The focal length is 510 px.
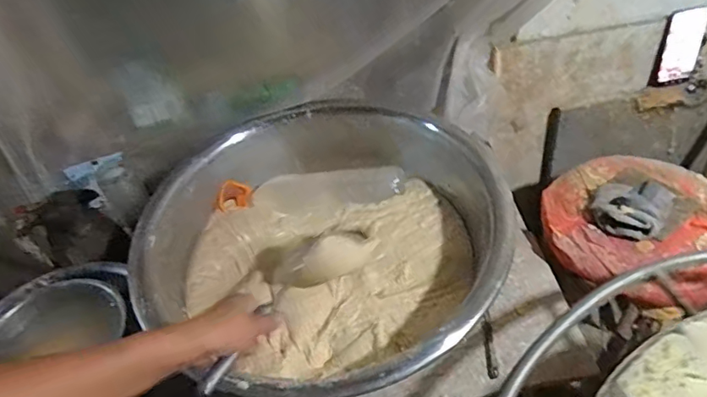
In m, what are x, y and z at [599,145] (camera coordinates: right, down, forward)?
(0.567, -0.123, 1.166)

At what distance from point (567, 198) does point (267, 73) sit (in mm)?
640

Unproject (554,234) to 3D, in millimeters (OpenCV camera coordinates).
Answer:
(354, 64, 894)

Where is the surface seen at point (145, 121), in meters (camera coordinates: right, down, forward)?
(-0.442, -0.164, 1.095)

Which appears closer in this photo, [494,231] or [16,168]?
[494,231]

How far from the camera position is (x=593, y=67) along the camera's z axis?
1.05 m

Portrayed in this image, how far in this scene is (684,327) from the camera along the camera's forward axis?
586mm

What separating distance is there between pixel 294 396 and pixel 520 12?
76.9cm

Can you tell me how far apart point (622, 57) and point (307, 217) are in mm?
723

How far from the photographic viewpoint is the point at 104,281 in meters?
0.89

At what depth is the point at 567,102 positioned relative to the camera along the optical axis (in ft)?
3.57

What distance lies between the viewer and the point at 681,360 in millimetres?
563

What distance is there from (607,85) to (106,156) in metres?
1.07

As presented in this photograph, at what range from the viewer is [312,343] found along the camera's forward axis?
79.4 centimetres

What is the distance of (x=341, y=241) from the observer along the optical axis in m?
0.77

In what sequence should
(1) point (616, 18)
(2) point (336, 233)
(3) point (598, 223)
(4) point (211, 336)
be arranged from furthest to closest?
(1) point (616, 18) → (3) point (598, 223) → (2) point (336, 233) → (4) point (211, 336)

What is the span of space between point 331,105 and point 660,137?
77.0cm

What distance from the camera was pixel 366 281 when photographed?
85.5 centimetres

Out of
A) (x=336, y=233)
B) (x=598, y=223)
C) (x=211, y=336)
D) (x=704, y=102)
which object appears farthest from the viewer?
(x=704, y=102)

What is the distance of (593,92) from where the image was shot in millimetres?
1080

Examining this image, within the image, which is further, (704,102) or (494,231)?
(704,102)

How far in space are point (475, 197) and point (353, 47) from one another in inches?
14.50

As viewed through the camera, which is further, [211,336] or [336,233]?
[336,233]
